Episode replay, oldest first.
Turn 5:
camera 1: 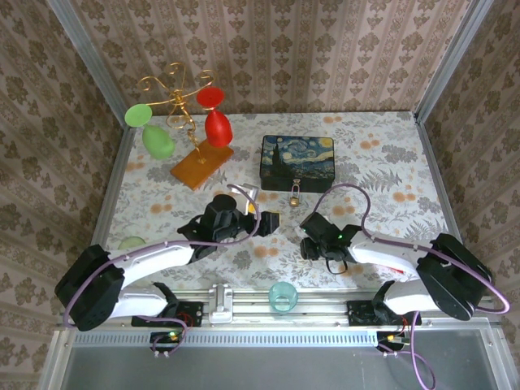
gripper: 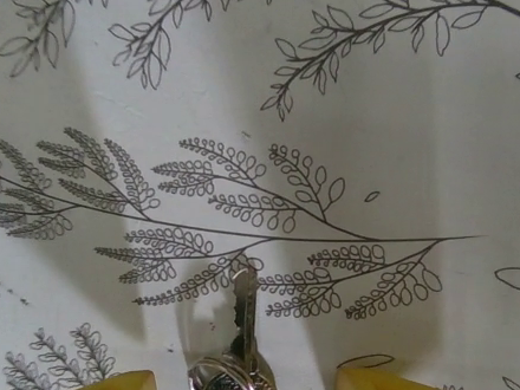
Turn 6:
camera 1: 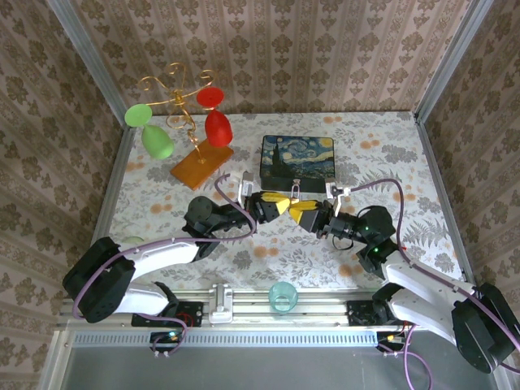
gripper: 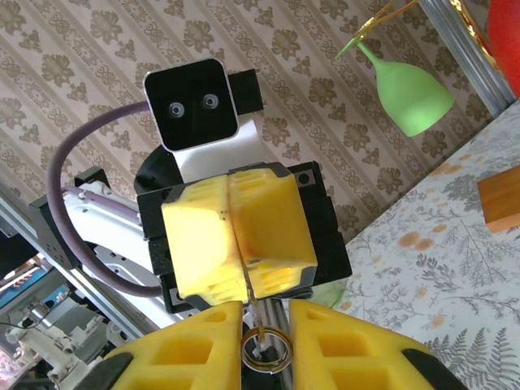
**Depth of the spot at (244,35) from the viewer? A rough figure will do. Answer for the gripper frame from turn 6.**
71cm

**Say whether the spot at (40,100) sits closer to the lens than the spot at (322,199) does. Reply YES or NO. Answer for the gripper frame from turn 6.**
NO

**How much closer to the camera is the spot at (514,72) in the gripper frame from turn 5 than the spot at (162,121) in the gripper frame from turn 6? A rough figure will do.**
8cm

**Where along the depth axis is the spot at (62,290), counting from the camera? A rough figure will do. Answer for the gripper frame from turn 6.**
95cm

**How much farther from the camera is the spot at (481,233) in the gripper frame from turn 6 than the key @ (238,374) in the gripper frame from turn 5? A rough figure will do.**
36cm

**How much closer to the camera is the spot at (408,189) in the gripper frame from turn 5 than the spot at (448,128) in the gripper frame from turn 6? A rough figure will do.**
68cm

